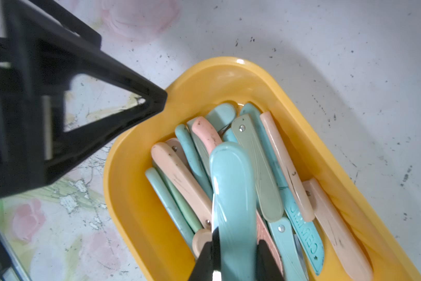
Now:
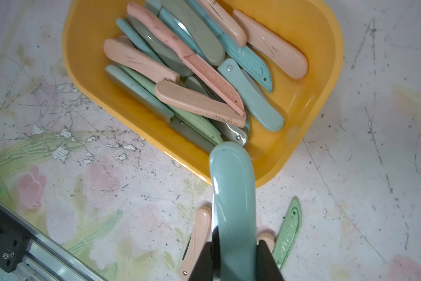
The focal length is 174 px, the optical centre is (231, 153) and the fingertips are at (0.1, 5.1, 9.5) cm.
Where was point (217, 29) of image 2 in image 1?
[282, 180]
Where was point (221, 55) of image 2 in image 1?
[279, 213]
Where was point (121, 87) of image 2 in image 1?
[157, 202]
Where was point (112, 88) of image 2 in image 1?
[143, 199]
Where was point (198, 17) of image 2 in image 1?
[267, 163]
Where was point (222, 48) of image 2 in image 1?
[282, 204]
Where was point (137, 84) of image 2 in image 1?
[176, 208]
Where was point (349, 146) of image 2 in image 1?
out of view
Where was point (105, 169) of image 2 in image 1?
[110, 244]
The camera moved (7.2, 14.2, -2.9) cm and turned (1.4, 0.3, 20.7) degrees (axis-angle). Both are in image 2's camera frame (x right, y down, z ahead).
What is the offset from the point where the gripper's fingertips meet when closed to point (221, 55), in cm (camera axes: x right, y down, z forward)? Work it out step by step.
Same point in image 1: (279, 213)
Lens distortion: small
Without the rotation = (279, 213) rotated by (-1.4, -0.3, -20.7) degrees = (297, 197)
Shift in y = 197 - 55 = 142 px
Pixels from centre = 197 - 153 = 44 px
Depth = (focal length * move down - pixels from centre * move ahead) / shift = (174 * 14.2 - 44 * (-2.9)) / 142 = (2470.8 - (-127.6)) / 142 = 2598.4 / 142 = 18.3 cm
Right of the camera ≈ -1.1 cm
Down from the camera ≈ -9.6 cm
Offset = (right, down, depth) - fingertips = (-1.1, -9.6, 18.3) - (0.1, 5.1, 9.5) = (-1.2, -14.7, 8.8) cm
Between the fingers? no
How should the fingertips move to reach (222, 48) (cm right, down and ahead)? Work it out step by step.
Same point in image 1: (282, 204)
Lens distortion: small, but non-square pixels can throw off triangulation
Depth by eye ≈ 19.2 cm
Right of the camera ≈ -1.0 cm
Down from the camera ≈ -10.7 cm
Offset = (right, down, depth) - fingertips = (-1.0, -10.7, 19.2) - (0.1, 5.1, 9.5) = (-1.1, -15.8, 9.7) cm
Between the fingers? no
